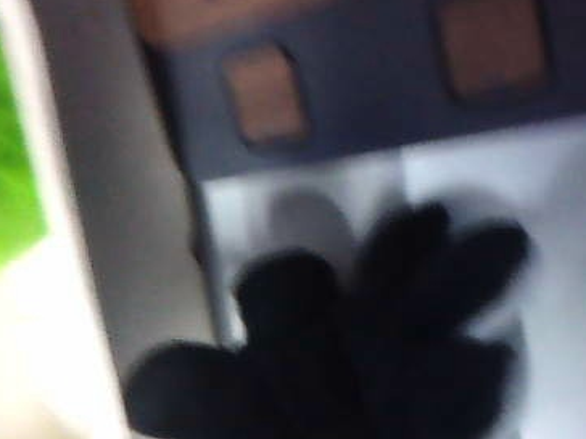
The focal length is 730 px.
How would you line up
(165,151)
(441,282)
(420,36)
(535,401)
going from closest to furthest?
(420,36), (441,282), (535,401), (165,151)

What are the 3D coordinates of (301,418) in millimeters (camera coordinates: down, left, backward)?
(34, -1, -125)

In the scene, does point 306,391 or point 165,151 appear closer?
point 306,391

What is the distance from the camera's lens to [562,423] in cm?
14.5

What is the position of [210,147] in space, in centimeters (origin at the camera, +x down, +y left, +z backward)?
(-1.3, 1.5, -13.6)

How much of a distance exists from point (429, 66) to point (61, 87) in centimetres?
7.0

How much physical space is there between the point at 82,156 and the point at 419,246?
0.214ft

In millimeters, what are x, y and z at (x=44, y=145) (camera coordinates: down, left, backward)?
(-13, 43, -135)

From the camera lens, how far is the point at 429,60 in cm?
10.2

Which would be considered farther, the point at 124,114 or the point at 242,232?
the point at 242,232

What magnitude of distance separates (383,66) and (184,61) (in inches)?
1.63

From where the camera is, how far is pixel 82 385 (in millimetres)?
243

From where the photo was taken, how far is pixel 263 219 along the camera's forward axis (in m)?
0.177

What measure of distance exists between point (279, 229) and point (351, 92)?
0.224 feet

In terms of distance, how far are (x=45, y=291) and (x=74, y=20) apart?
0.379ft

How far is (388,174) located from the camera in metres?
0.153

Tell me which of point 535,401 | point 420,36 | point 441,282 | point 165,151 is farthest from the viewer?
point 165,151

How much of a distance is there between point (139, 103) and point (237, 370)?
6.3 cm

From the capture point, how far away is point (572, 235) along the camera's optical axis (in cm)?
13.2

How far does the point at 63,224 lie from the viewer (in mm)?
140

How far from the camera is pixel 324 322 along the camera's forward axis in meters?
0.139

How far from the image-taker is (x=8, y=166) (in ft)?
0.477

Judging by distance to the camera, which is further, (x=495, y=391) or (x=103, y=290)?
(x=103, y=290)
